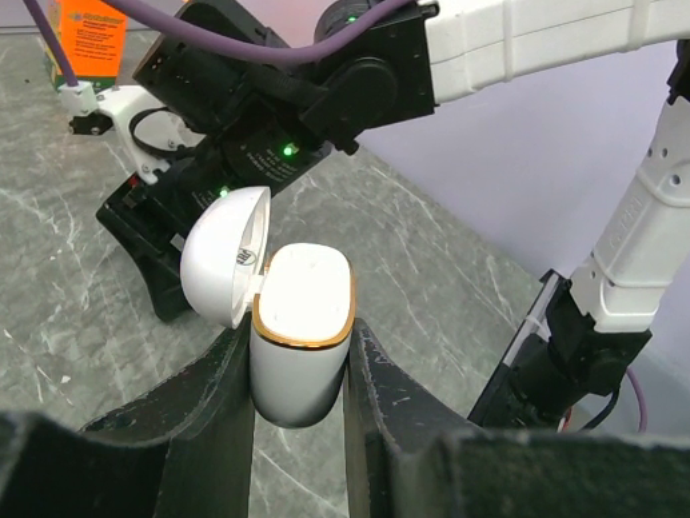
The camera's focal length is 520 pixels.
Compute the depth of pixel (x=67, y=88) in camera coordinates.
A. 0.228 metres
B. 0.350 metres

B. 0.350 metres

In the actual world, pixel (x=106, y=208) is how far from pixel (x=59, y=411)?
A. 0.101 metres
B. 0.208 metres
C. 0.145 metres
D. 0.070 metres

C. 0.145 metres

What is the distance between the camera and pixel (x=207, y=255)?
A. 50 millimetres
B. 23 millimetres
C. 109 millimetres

C. 109 millimetres

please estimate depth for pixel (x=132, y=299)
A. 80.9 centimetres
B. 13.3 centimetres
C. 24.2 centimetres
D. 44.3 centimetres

D. 44.3 centimetres

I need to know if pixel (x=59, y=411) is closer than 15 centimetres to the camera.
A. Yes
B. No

B. No

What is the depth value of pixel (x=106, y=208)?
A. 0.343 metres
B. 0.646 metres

A. 0.343 metres

